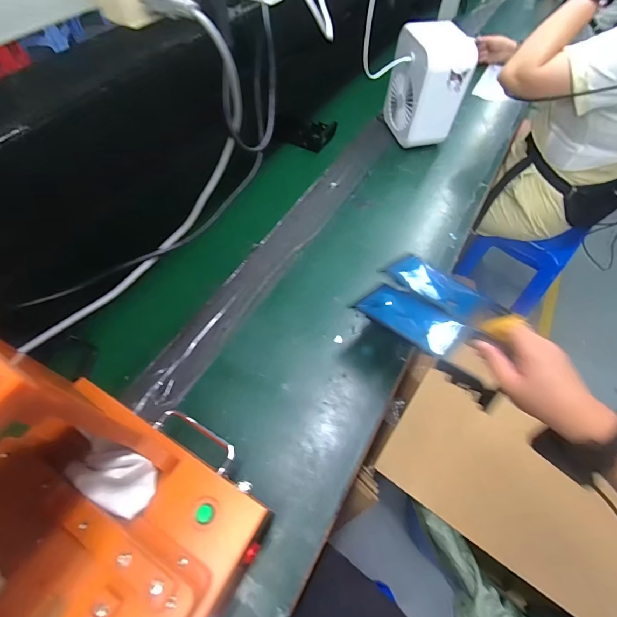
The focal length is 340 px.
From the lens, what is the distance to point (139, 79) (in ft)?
3.468

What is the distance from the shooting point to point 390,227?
0.702 metres

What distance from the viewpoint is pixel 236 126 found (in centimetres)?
35.0

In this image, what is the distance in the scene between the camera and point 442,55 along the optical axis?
2.258 feet

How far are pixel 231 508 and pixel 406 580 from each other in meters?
0.890

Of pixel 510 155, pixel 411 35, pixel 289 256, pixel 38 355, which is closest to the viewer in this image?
pixel 38 355

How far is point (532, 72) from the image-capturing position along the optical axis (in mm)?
741

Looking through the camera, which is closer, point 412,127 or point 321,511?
point 321,511

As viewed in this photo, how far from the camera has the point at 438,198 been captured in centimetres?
76.1

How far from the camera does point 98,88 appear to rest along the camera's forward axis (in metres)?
1.026

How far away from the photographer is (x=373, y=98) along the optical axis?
3.020 ft

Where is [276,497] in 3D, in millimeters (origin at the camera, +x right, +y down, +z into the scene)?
(-42, 245, 438)

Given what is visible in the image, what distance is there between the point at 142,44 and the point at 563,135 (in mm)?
1232

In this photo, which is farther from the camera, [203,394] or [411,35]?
[411,35]

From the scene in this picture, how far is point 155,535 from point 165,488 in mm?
39

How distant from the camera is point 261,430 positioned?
0.483 meters

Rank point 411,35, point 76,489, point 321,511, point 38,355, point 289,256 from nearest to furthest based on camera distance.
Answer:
point 76,489, point 321,511, point 38,355, point 289,256, point 411,35

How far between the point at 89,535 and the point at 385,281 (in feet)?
1.446

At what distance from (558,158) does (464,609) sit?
3.523 feet

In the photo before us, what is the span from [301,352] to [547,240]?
99.8 centimetres

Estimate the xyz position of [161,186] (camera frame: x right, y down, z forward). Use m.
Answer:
(-0.417, -0.347, 0.957)

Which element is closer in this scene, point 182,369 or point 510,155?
point 182,369

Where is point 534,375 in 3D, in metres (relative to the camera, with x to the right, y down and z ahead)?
(0.250, 0.074, 0.373)
